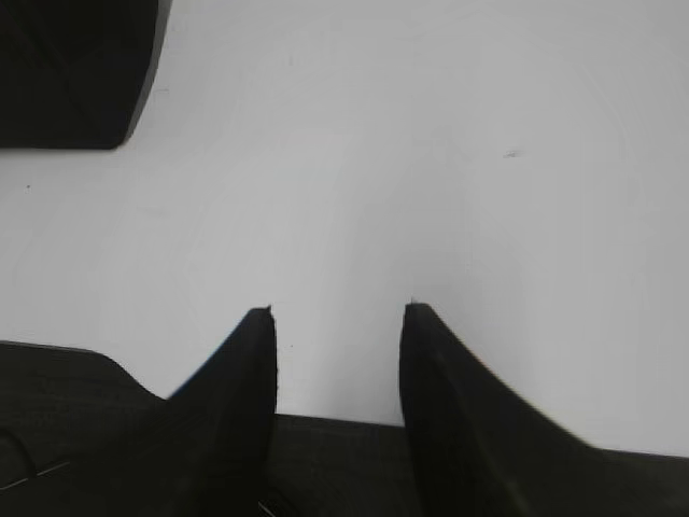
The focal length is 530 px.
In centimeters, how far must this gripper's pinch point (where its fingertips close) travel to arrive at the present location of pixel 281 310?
22.8

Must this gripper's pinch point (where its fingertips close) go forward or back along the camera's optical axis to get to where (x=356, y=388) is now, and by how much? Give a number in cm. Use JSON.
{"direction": "forward", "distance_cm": 20.7}

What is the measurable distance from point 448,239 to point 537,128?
0.102 metres

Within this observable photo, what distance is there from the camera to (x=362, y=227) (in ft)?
1.169

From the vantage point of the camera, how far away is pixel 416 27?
1.295ft

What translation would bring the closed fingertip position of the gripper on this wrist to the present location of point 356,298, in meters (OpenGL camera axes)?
(0.008, -0.014, -0.223)

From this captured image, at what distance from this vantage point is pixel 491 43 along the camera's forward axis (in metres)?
0.388

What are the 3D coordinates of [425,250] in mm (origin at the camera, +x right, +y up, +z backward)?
(52, -8, -350)

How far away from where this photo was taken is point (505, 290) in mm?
340

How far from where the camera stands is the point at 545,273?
34.1 centimetres

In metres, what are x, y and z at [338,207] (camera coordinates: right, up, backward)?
(-0.006, 0.022, -0.361)

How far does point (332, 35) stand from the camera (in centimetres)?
39.6

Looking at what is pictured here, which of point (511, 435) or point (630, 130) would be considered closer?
point (511, 435)

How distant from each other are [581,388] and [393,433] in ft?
0.384

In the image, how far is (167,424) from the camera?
7.4 centimetres

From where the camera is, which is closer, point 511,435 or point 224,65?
point 511,435

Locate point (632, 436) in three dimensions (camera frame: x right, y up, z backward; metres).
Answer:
(0.167, -0.116, -0.312)

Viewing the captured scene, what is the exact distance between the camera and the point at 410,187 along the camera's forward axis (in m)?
0.362

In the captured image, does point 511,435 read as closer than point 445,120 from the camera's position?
Yes

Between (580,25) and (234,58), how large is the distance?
255 mm

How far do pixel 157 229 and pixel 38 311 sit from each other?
93 mm

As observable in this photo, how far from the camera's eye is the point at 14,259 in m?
0.363

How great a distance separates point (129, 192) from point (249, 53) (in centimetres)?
13.4

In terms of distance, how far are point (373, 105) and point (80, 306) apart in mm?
242

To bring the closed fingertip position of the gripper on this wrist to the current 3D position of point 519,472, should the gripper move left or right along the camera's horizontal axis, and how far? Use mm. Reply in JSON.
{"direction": "right", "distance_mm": 21}
